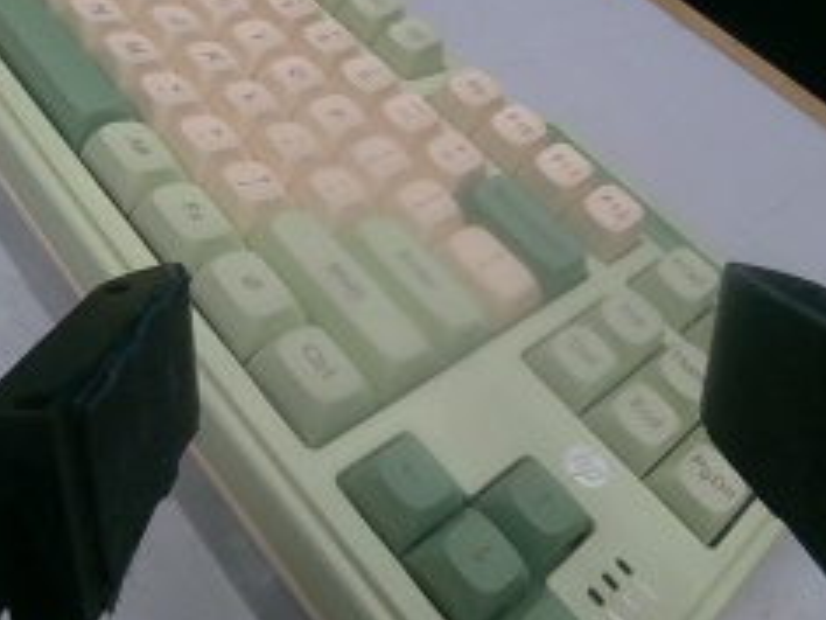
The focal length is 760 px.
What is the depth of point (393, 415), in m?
0.158
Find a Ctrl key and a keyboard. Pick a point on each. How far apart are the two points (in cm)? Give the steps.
Ctrl key: pixel (316, 387), depth ≈ 15.0 cm
Keyboard: pixel (225, 113), depth ≈ 20.1 cm
Difference across the image ≈ 7.2 cm
Depth difference = 20.1 - 15.0 = 5.1 cm
Total distance = √(difference across the image² + depth difference²) = √(7.2² + 5.1²) = 8.8 cm
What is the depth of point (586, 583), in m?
0.146
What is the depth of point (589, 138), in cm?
31.3
